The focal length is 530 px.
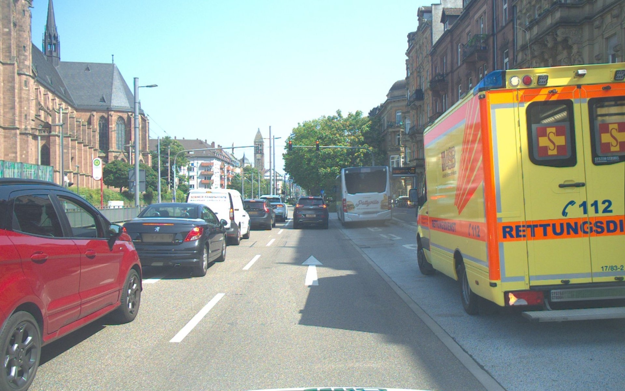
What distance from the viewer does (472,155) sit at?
5.99 metres

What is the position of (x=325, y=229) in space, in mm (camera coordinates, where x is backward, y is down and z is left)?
(-26843, 1802, -405)

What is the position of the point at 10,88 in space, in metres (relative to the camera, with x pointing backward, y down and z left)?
(-77.20, -14.55, 45.08)

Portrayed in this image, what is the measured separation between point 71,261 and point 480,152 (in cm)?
427

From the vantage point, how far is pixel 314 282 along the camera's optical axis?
9.70 m

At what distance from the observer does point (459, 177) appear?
6.92 m

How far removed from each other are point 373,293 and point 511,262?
341 cm

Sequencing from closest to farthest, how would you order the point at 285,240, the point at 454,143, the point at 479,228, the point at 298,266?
the point at 479,228
the point at 454,143
the point at 298,266
the point at 285,240

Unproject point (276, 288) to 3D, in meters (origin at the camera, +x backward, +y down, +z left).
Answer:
(-9.01, 1.57, 0.71)

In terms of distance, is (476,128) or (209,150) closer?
(476,128)

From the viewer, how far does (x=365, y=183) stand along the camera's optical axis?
2697 cm

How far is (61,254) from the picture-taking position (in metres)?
4.57

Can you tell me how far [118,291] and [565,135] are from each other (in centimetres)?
521

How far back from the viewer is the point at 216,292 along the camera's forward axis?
8.56 m

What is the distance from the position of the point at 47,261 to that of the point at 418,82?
6036cm

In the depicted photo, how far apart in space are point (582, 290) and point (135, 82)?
108ft

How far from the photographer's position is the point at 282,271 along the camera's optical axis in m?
11.1

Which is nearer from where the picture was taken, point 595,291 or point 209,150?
point 595,291

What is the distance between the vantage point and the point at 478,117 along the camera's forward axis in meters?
5.89

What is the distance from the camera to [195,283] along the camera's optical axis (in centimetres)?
956

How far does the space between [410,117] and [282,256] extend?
5619cm

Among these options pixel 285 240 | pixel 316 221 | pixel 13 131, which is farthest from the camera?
pixel 13 131

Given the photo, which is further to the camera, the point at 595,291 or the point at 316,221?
the point at 316,221
